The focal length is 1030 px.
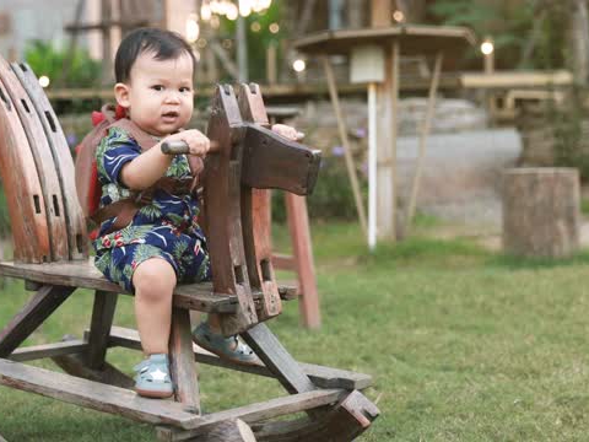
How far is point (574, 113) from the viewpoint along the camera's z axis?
38.6ft

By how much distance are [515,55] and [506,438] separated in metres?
16.0

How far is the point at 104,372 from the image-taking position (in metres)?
3.78

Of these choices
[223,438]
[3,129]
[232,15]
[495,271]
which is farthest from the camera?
[232,15]

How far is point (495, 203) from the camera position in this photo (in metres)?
11.5

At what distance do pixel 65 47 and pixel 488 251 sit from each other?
12787 mm

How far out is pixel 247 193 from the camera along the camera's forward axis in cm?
274

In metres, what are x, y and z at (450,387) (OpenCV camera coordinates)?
(0.61, 0.65, 4.05)

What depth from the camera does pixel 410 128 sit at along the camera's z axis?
1391cm

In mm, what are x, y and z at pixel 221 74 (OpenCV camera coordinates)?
(-1047, -2104, 14746)

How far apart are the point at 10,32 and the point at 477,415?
18319 mm

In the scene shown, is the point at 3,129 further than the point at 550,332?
No

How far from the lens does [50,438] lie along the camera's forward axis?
3.51m

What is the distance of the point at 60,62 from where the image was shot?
15799 millimetres

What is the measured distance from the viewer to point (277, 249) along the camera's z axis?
831cm

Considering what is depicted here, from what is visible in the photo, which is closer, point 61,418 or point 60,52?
point 61,418

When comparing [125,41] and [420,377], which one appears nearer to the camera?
[125,41]

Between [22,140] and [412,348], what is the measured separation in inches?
86.9

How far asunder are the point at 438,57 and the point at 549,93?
15.9 feet

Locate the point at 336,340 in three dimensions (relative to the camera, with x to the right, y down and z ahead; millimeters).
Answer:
(204, 576, 4967)

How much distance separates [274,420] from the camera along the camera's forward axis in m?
3.61

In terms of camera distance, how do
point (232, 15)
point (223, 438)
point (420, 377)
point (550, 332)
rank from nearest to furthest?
point (223, 438) → point (420, 377) → point (550, 332) → point (232, 15)

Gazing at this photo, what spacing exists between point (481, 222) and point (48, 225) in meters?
7.21
